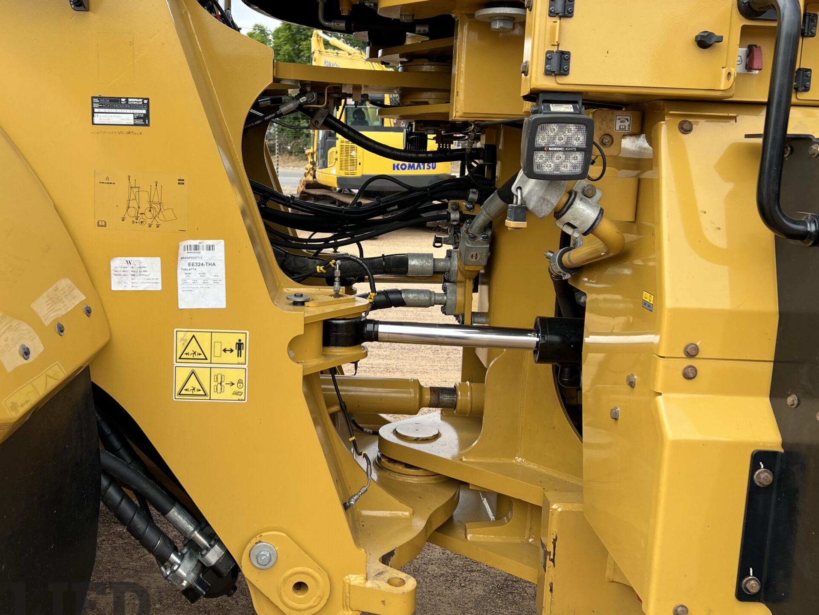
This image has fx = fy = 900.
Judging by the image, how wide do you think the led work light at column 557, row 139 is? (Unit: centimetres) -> 12.1 cm
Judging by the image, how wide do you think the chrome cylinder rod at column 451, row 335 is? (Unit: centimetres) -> 4.4 cm
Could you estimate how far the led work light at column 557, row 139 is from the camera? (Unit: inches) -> 63.7 in
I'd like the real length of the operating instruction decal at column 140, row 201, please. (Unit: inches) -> 7.3 in
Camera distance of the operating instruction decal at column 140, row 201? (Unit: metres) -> 1.766 m
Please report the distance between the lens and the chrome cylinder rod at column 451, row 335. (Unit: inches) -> 89.1 in
